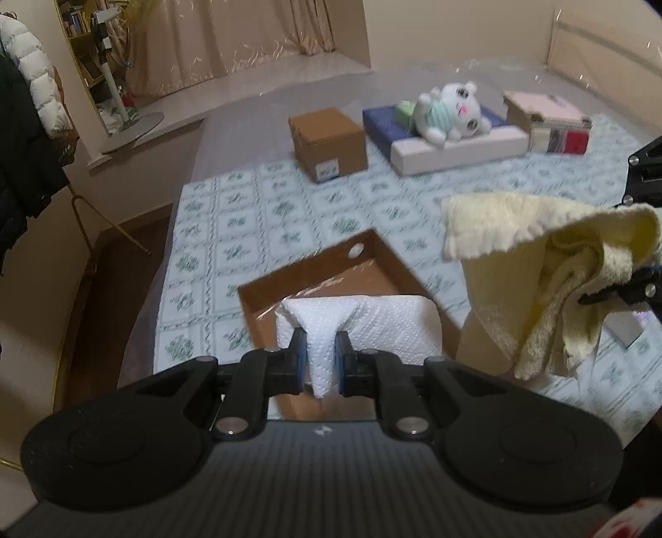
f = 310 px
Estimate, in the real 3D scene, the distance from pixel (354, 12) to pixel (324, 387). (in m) About 1.587 m.
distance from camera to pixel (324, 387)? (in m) About 0.152 m.
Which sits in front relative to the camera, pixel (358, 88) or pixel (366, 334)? Pixel (366, 334).
